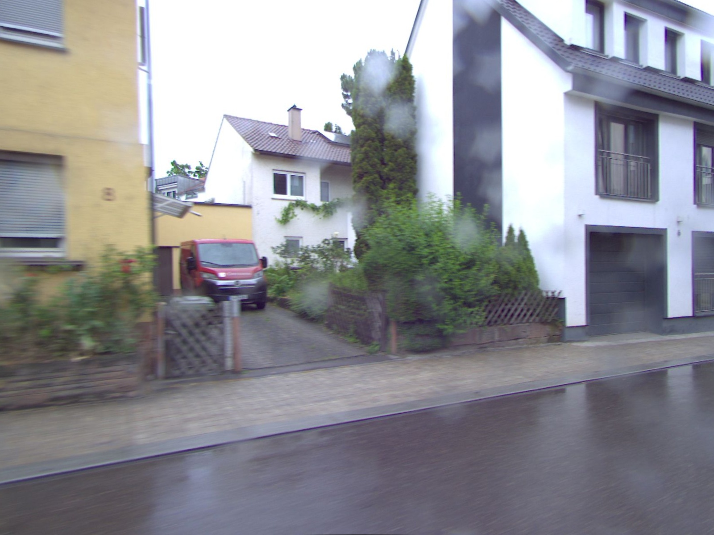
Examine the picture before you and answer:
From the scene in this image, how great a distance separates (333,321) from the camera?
9.87m

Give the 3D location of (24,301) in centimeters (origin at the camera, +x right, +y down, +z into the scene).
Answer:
(-377, 37, 502)

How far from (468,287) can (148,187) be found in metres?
5.78

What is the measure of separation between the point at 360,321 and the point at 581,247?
5367 mm

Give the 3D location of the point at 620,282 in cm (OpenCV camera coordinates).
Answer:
(677, 38, 1123)

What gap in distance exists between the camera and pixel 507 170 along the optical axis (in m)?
11.2

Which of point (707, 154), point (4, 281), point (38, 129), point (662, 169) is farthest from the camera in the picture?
point (707, 154)

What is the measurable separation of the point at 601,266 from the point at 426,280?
5694 millimetres

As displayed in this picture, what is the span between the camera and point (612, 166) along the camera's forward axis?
1072 cm

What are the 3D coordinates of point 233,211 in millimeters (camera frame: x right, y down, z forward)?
(-5616, -2468, 20075)

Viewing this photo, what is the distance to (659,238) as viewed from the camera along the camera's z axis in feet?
37.0

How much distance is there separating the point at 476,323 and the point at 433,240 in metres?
2.17

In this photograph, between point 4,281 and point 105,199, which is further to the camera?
point 105,199

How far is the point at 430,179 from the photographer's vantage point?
14306 millimetres

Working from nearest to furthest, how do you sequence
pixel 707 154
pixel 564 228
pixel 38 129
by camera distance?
pixel 38 129, pixel 564 228, pixel 707 154

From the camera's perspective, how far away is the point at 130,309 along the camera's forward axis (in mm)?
5799

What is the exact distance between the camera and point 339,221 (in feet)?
75.3

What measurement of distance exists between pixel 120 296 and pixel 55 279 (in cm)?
81

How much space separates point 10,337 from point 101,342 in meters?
0.89

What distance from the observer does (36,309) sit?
509cm

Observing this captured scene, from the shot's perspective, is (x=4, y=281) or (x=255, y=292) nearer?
(x=4, y=281)

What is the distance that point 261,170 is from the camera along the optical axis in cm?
2081
